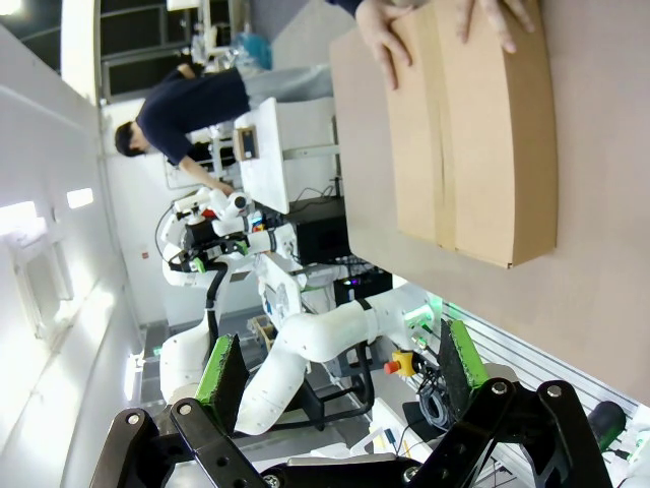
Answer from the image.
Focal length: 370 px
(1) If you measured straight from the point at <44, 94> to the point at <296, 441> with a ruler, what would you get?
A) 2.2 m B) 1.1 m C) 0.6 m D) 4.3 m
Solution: D) 4.3 m
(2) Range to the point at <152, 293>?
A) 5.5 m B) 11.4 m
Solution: A) 5.5 m
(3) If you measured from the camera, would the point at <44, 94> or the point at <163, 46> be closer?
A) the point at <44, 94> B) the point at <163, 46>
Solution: A) the point at <44, 94>
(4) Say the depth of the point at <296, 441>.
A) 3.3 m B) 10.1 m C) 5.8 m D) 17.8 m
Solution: A) 3.3 m
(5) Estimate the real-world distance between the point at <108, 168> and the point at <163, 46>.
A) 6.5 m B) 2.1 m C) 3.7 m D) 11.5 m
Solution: B) 2.1 m
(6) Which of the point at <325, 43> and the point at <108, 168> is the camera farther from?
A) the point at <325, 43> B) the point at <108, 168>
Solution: B) the point at <108, 168>
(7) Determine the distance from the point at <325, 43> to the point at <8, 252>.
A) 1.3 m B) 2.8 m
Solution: B) 2.8 m
